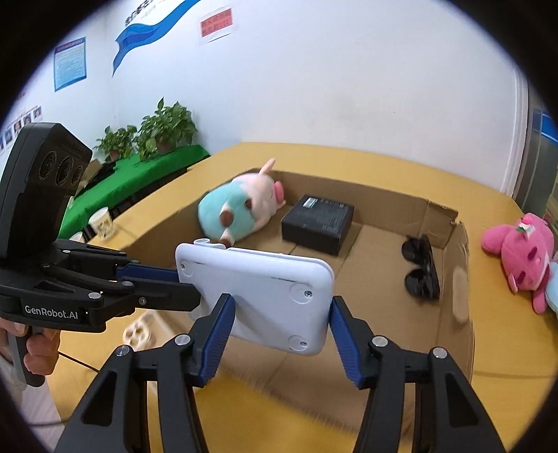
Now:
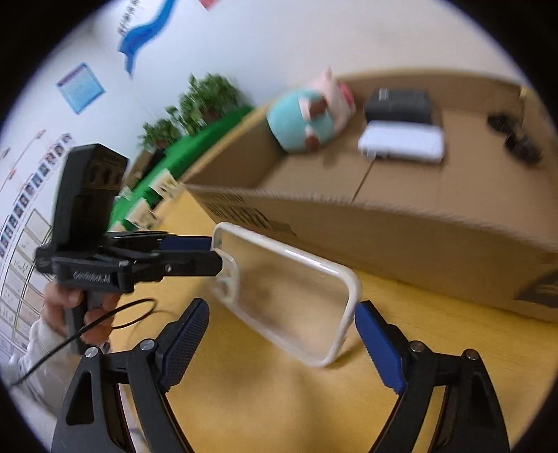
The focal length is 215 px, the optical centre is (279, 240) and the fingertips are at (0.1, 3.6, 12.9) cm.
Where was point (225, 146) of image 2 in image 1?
[157, 223]
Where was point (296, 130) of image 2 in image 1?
[215, 227]
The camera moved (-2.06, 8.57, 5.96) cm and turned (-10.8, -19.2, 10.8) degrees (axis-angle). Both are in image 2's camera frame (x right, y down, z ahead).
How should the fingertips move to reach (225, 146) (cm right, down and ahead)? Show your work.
In image 1: (157, 223)
Lens distortion: too large to triangulate
Estimated depth: about 28.9 cm
Right of the camera: about -8.1 cm
Down from the camera: about -13.9 cm
From the fingertips = (right, down, depth) - fingertips = (-8.1, -13.9, 28.9) - (0.1, 3.6, 12.9) = (-8.2, -17.5, 16.0) cm
Would closing now pinch that exact spot? no
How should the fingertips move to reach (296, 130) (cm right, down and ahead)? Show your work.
In image 1: (215, 227)
Lens distortion: too large to triangulate
Estimated depth: about 28.1 cm
Right of the camera: about 2.5 cm
Down from the camera: about -15.9 cm
From the fingertips = (right, down, depth) - fingertips = (2.5, -15.9, 28.1) - (0.1, 3.6, 12.9) = (2.4, -19.5, 15.2) cm
Would closing now pinch that exact spot? no
